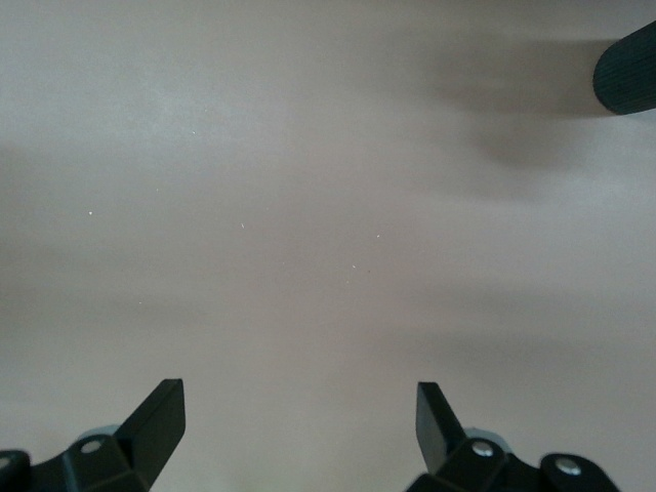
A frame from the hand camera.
i need the depth for point (367,342)
Give it in cm.
Answer:
58.5 cm or so.
i need the depth for point (462,257)
Give it in cm.
Answer:
56.0 cm or so.
i need the depth for point (560,24)
Give it in cm.
Answer:
50.6 cm or so.
i need the depth for point (472,299)
Give it in cm.
Answer:
57.0 cm or so.
i need the depth for point (111,189)
Give it in cm.
Answer:
55.5 cm or so.
i need the depth for point (499,65)
Give it in cm.
Answer:
51.6 cm or so.
Point (588,335) — depth in cm?
Answer:
Around 57.5 cm.
How far is point (560,24) located from point (462,257) in cm?
Answer:
32.6 cm or so.
